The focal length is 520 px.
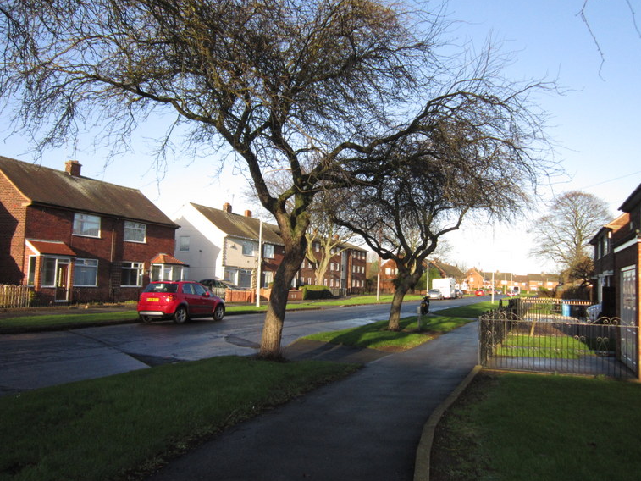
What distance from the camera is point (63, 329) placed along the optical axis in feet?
54.1

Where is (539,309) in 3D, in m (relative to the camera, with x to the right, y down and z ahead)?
(14.17, 4.46, 33.45)

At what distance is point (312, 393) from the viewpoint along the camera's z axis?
874cm

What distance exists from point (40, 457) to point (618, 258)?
42.8ft

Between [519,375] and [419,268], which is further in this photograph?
[419,268]

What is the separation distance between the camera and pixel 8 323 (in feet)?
53.4

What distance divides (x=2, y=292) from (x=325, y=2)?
21494 millimetres

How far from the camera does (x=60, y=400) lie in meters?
6.61

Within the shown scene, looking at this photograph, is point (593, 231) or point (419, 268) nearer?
point (419, 268)

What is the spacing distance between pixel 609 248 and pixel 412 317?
16254 mm

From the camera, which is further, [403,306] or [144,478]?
[403,306]

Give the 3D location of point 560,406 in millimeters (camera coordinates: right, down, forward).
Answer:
(3453, 2385, 7454)

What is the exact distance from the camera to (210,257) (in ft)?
152

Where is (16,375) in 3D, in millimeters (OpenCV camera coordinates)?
(-5316, 2362, 9134)

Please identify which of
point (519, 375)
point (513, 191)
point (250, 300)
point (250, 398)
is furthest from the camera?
point (250, 300)

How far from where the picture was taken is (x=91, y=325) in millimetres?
17812

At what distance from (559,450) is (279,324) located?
645cm

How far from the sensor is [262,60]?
793cm

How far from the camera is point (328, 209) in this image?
15173mm

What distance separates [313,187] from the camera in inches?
401

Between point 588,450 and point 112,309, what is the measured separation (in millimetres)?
24366

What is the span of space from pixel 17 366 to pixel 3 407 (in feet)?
14.3

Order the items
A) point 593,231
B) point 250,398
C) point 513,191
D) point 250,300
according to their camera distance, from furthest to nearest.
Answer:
point 593,231 > point 250,300 > point 513,191 > point 250,398
